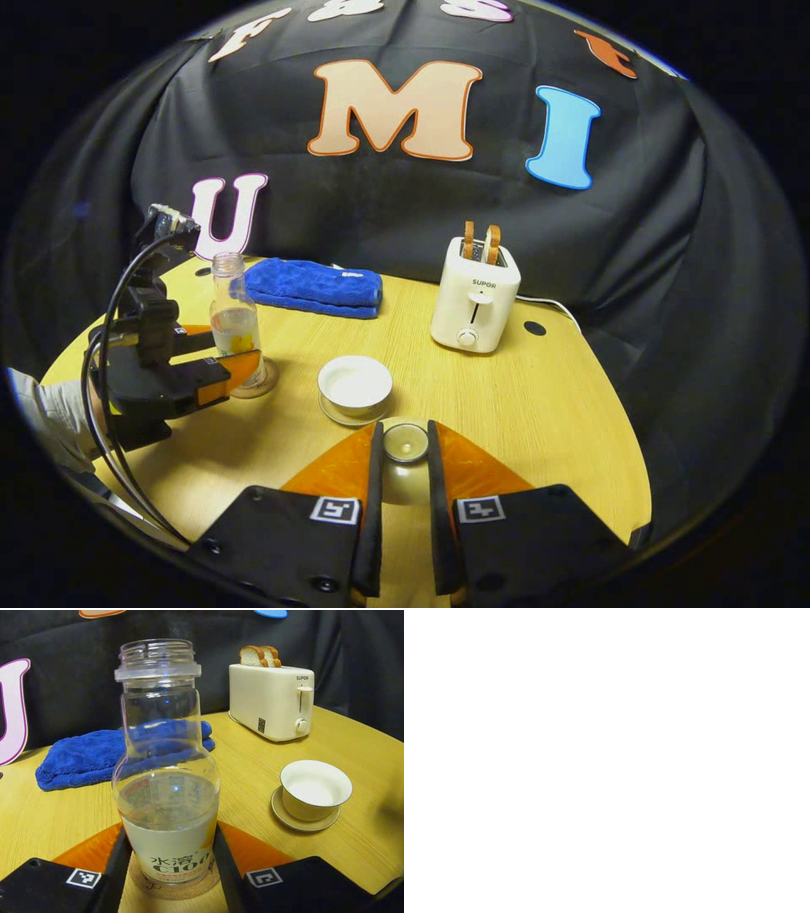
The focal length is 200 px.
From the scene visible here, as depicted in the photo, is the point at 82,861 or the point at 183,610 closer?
the point at 82,861

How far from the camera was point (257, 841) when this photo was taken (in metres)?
0.114

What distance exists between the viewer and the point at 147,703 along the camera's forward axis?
2.97 inches

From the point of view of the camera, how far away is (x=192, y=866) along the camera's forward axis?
0.117 m

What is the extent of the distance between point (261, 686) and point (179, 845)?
34.5 cm

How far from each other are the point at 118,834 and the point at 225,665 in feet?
1.696

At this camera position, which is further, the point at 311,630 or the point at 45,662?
the point at 311,630

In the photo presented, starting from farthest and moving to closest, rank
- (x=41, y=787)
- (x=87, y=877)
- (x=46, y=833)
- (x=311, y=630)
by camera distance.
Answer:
(x=311, y=630)
(x=41, y=787)
(x=46, y=833)
(x=87, y=877)

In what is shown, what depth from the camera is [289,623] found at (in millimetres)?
431

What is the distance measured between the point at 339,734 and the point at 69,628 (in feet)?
2.309

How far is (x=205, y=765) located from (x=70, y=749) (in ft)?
1.030

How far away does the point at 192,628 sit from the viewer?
1.220 ft

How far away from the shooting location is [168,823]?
9.2 cm

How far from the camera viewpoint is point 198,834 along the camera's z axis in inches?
4.08

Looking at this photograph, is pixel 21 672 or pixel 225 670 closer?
pixel 21 672

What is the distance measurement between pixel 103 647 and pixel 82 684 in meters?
0.107

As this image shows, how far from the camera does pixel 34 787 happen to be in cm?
25.0

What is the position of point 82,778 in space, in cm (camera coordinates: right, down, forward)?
(-18.2, 3.6, 26.5)

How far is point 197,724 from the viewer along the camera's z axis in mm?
92

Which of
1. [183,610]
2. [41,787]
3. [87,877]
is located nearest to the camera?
[87,877]

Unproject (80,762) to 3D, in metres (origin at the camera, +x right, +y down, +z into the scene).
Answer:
(-0.194, 0.007, 0.276)

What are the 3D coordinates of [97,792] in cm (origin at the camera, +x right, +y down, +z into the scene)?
(-15.0, 5.6, 25.7)

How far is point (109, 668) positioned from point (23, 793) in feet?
1.124
